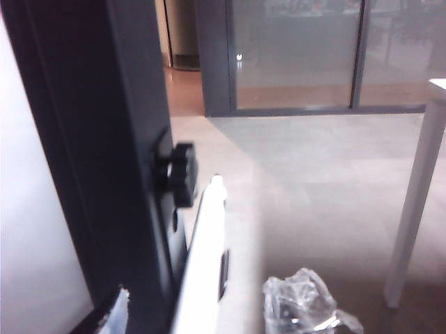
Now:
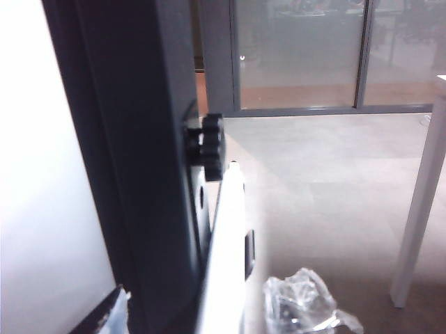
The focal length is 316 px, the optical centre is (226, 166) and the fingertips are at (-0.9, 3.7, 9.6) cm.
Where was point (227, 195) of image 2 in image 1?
[207, 212]
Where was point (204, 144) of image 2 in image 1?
[172, 175]
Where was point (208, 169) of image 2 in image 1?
[177, 197]
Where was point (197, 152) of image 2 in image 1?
[165, 181]
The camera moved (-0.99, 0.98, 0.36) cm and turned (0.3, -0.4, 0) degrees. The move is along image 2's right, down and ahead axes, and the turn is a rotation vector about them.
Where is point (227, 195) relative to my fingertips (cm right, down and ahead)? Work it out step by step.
Match in image 1: (207, 212)
Lens distortion: small
Without the rotation = (207, 212) rotated by (-0.3, 0.4, 0) degrees = (209, 214)
Disparity in y = 214 - 195 = 19 px
Pixels from centre = 214 - 166 = 48 px
Depth = (focal length * move down - pixels from centre * move ahead) / disparity = (316 * 0.98 - 48 * 0.36) / 19 = (309.68 - 17.28) / 19 = 292.4 / 19 = 15.4 cm
Right of the camera = (x - centre x) * depth / focal length = (227 - 226) * 15.4 / 316 = 0.0 cm
Down from the camera = (y - centre y) * depth / focal length = (195 - 166) * 15.4 / 316 = 1.4 cm
From the fingertips = (right, down, depth) - fingertips = (0.0, 1.4, 15.4) - (-0.9, 3.7, 9.6) = (0.9, -2.3, 5.8) cm
Would the fingertips close on that exact spot? no
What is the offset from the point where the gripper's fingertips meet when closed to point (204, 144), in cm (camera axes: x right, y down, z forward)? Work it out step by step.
Match in image 1: (172, 175)
Lens distortion: small
Without the rotation = (172, 175) rotated by (-0.3, 0.4, 0) degrees = (174, 177)
Disparity in y = 177 - 144 = 33 px
Pixels from centre = 177 - 166 = 11 px
Depth = (focal length * move down - pixels from centre * move ahead) / disparity = (316 * 0.98 - 11 * 0.36) / 33 = (309.68 - 3.96) / 33 = 305.72 / 33 = 9.3 cm
Right of the camera = (x - centre x) * depth / focal length = (204 - 226) * 9.3 / 316 = -0.6 cm
Down from the camera = (y - centre y) * depth / focal length = (144 - 166) * 9.3 / 316 = -0.6 cm
From the fingertips = (right, down, depth) - fingertips = (-0.6, -0.6, 9.3) - (-0.9, 3.7, 9.6) = (0.3, -4.3, -0.3) cm
Would the fingertips close on that exact spot? no
